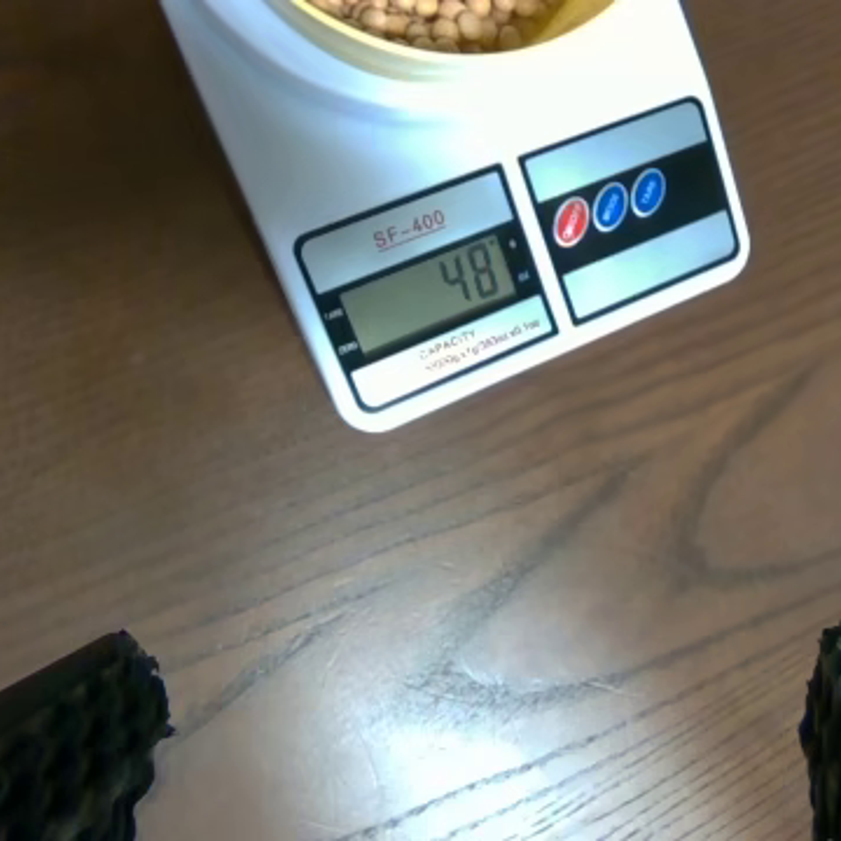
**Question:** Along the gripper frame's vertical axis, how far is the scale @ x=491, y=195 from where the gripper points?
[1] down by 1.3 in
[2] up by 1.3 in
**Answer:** 2

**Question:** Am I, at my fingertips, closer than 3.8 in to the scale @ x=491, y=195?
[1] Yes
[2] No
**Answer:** 2

